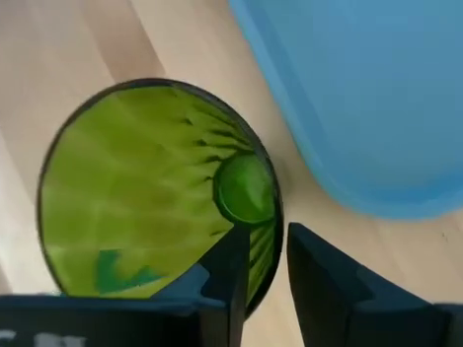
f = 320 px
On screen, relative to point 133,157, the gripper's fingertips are lower.
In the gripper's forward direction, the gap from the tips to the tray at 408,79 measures 5.2 inches.
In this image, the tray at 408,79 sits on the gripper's right.
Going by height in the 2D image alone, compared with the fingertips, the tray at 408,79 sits higher.
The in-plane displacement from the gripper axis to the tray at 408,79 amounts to 4.2 inches to the right and 1.8 inches up.
